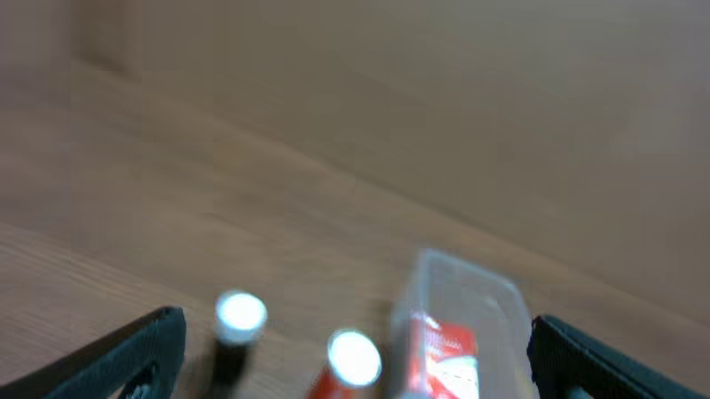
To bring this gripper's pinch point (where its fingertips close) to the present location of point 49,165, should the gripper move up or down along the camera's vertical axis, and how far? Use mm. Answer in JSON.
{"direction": "up", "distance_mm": 77}

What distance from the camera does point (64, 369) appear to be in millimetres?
61

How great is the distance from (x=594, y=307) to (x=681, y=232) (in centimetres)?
21.1

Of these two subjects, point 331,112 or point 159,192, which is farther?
point 331,112

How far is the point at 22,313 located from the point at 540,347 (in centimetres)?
40.6

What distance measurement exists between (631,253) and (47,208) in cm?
93.1

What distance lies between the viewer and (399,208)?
2.197ft

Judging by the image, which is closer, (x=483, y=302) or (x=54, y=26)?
(x=483, y=302)

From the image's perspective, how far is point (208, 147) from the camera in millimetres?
593

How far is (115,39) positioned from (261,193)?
402 millimetres

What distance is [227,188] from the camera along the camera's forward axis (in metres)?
0.53

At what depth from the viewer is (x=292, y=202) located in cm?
56.6

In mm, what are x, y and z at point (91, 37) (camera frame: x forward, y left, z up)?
(639, 476, 294)

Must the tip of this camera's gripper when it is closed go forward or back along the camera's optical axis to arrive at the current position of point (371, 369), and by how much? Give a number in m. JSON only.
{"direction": "forward", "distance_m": 0.147}

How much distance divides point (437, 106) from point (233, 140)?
361mm

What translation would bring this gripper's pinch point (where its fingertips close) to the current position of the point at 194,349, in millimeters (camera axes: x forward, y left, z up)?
(246, 153, -109)

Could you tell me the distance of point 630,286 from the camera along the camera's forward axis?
72.9cm

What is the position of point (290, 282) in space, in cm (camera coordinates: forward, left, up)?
(44.5, 8.2, -10.1)

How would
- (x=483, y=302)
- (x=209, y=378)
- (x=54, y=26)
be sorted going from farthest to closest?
(x=54, y=26) → (x=483, y=302) → (x=209, y=378)

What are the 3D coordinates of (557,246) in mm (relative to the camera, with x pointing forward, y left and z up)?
(712, -399, -91)

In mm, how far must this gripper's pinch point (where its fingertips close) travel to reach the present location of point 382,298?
400

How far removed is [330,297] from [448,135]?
0.36 m

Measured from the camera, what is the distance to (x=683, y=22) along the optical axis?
1.633 ft

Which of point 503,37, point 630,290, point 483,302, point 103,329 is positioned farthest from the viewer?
point 630,290

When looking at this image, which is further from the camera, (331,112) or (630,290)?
(630,290)

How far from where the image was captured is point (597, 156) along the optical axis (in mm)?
611

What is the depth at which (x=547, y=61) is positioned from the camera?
21.54 inches
